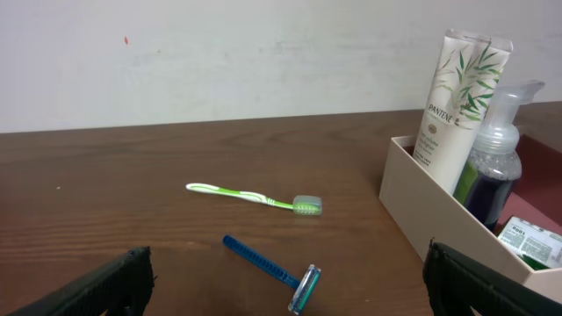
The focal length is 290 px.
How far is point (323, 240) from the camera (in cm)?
32.2
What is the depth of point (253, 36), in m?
0.530
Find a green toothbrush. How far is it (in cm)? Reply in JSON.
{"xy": [307, 204], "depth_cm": 35.6}
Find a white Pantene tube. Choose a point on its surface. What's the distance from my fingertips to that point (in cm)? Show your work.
Where the fingertips would meet: pixel (280, 259), depth ≈ 9.5 cm
White Pantene tube: pixel (475, 53), depth ≈ 23.5 cm
Ahead = object depth - fingertip depth = 23.5 - 9.5 = 14.0 cm
Right of the fingertips ≈ 16.1 cm
Down from the fingertips ≈ -12.1 cm
Total distance = √(ahead² + right² + down²) = √(14.0² + 16.1² + (-12.1)²) = 24.5 cm
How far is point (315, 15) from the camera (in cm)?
52.5
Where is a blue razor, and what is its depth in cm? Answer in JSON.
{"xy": [303, 285], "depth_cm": 25.9}
